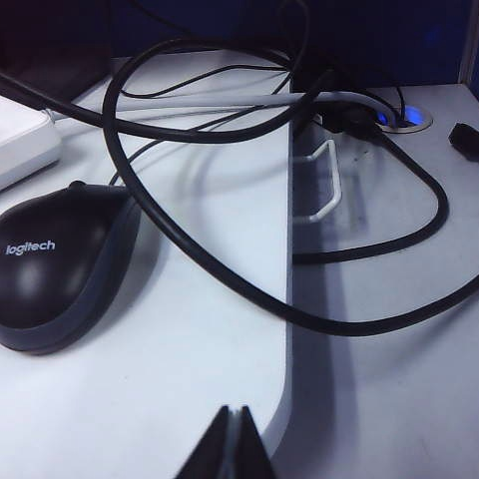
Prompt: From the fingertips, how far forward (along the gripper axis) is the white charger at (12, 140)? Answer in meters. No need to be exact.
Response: ~0.20 m

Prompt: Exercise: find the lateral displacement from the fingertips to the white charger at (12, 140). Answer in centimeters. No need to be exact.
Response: left 15 cm

